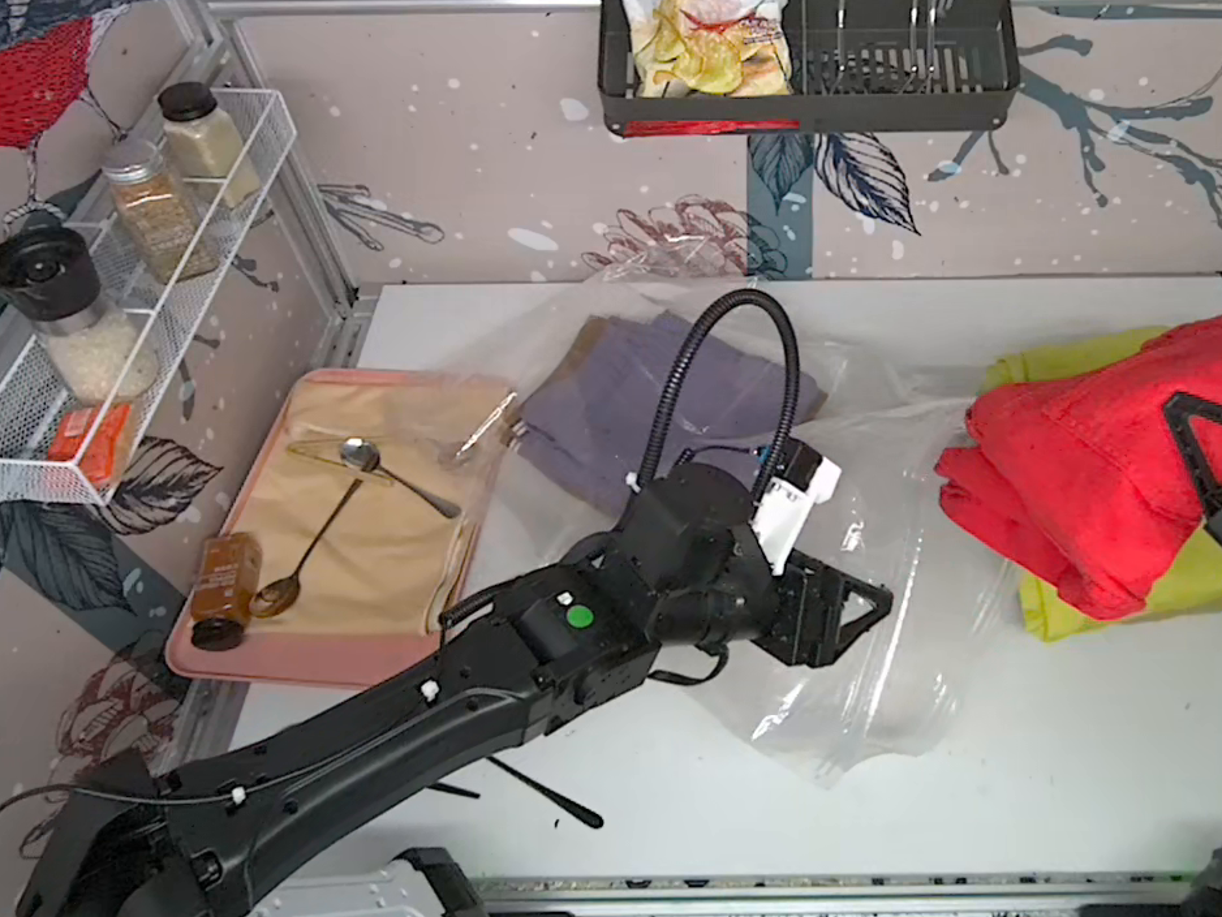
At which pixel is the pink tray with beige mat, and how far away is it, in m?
(358, 500), 1.027 m
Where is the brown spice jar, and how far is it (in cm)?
(156, 214), 75.4 cm
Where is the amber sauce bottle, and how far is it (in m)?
(229, 581), 0.919 m
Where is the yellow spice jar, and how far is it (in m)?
(199, 142), 0.818 m
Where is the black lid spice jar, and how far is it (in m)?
(50, 275), 0.646 m
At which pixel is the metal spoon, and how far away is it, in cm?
(279, 594), 93.8 cm
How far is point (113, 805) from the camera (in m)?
0.415
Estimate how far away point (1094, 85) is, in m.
1.093
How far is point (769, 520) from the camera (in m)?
0.662
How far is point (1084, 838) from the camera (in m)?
0.816
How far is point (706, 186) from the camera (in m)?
1.198
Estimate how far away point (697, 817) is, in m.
0.821
